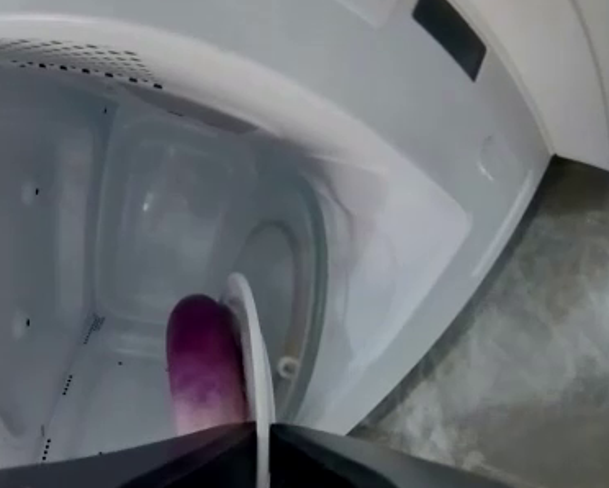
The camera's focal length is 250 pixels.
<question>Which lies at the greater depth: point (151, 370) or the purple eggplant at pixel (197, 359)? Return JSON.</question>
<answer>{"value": "point (151, 370)"}</answer>
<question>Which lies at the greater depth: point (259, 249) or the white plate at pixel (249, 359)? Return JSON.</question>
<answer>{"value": "point (259, 249)"}</answer>
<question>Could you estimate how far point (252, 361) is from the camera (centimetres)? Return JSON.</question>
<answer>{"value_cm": 10.0}</answer>
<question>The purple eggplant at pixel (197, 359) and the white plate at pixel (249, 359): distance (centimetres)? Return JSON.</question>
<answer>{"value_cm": 2.7}</answer>
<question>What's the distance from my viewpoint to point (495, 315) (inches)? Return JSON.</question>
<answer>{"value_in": 3.7}</answer>
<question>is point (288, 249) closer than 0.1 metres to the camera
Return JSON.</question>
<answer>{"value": false}</answer>
